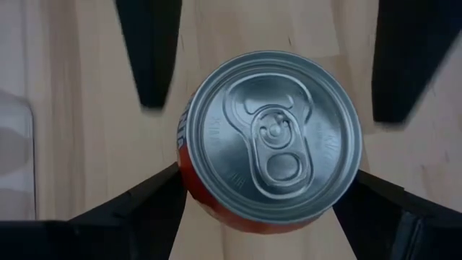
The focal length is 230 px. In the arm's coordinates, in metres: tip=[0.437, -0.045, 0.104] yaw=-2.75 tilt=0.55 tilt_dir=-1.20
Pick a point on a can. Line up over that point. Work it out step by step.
Can: at (270, 145)
Spot straight below the gripper: (254, 173)
Gap right in the image ≈ 0.001 m
Gap up in the image ≈ 0.007 m
Image right, in the arm's axes = (cos(yaw), sin(yaw)) = (cos(-2.75), sin(-2.75)) = (-0.924, -0.382)
Image up, in the arm's axes = (-sin(yaw), cos(yaw)) = (0.382, -0.924)
Move = gap right × image right + gap up × image up = 0.001 × (-0.924, -0.382) + 0.007 × (0.382, -0.924) = (0.002, -0.007) m
New position = tip + move = (0.437, -0.045) + (0.002, -0.007) = (0.439, -0.052) m
Length of the move = √(0.002² + (-0.007)²) = 0.007 m
Lined up before moving (within 0.02 m)? 0.007 < 0.02, so yes
